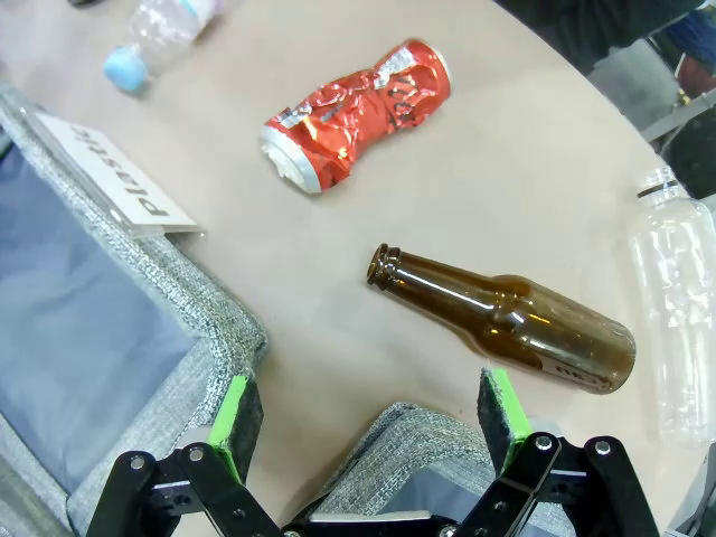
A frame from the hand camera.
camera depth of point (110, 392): 0.22 metres
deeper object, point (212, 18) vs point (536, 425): point (212, 18)
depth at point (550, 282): 0.28 metres
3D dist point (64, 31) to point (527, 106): 0.42 metres
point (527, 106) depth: 0.30 metres
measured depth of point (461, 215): 0.27 metres
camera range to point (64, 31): 0.25 metres
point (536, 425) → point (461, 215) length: 0.19 metres
